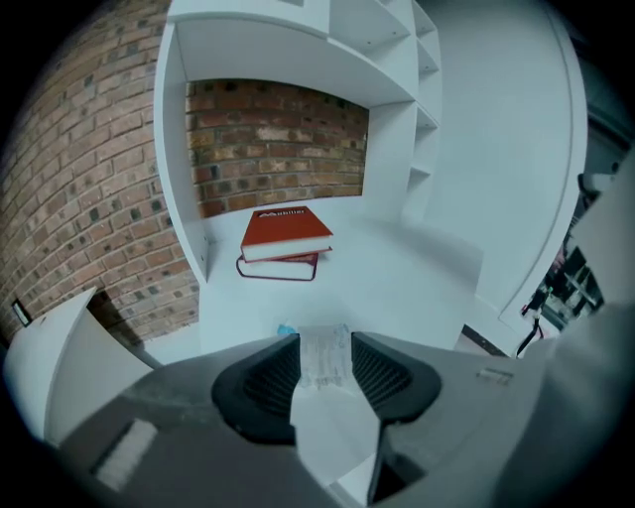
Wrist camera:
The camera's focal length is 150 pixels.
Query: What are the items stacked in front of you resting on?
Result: A white desk-like surface.
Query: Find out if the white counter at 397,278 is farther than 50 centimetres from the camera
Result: nope
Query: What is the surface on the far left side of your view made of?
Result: Brick.
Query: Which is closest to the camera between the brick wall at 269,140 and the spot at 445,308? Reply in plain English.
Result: Of the brick wall at 269,140 and the spot at 445,308, the camera is closer to the spot at 445,308.
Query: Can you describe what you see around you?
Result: I see a white shelving unit with a flat surface, where two reddish books are stacked. A brick wall shows on the left and through the back of the unit, with cluttered items off to the right. My dark gripper fingers are at the bottom of the view.
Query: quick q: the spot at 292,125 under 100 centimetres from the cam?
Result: yep
